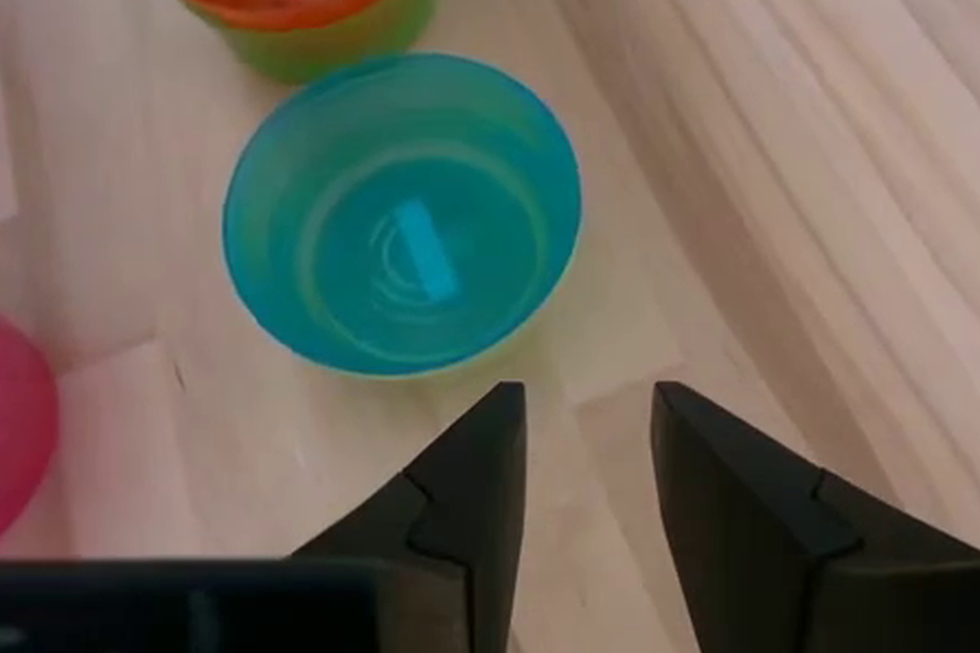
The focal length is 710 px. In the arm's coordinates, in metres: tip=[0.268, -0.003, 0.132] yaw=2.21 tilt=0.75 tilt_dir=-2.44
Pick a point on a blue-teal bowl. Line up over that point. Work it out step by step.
Blue-teal bowl: pixel (402, 218)
Spot straight below the gripper: (587, 502)
Offset right in the image ≈ -0.070 m
Offset up in the image ≈ 0.107 m
Image right, in the arm's axes = (cos(yaw), sin(yaw)) = (cos(2.21), sin(2.21)) = (-0.597, 0.803)
Image up, in the arm's axes = (-sin(yaw), cos(yaw)) = (-0.803, -0.597)
Move = offset right * image right + offset up * image up = -0.070 * (-0.597, 0.803) + 0.107 * (-0.803, -0.597) = (-0.044, -0.120) m
Goal = tip + move = (0.268, -0.003) + (-0.044, -0.120) = (0.224, -0.123) m
Length of the move = sqrt((-0.044)^2 + (-0.120)^2) = 0.128 m
Lined up already (within 0.02 m)? 0.128 >= 0.02, so no
